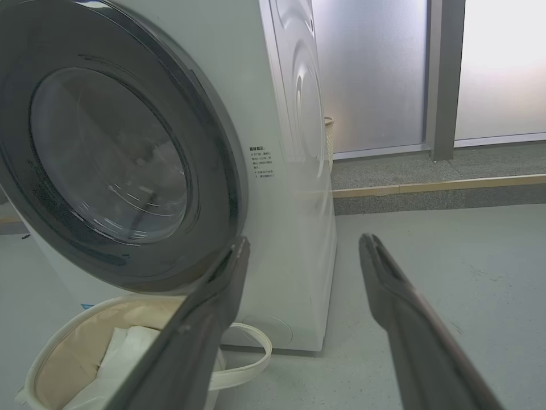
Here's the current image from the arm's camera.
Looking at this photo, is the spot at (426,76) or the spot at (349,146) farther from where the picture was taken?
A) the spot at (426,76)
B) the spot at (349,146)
B) the spot at (349,146)
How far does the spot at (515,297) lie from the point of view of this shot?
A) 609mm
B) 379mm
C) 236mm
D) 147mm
A) 609mm
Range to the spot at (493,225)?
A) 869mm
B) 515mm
A) 869mm
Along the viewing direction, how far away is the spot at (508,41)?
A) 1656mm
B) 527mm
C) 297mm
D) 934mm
D) 934mm
